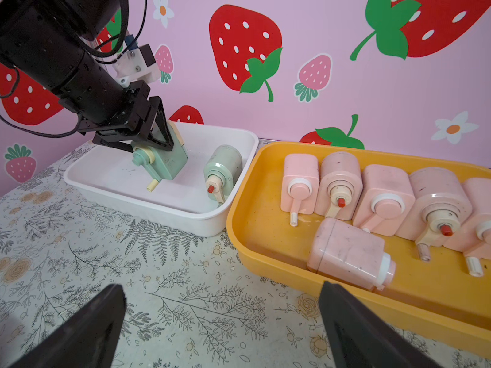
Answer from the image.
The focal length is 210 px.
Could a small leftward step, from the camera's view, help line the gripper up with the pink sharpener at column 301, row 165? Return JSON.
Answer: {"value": "no"}
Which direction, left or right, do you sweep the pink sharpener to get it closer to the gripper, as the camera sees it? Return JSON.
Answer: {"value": "left"}
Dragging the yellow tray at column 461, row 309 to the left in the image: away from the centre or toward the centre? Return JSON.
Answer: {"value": "toward the centre"}
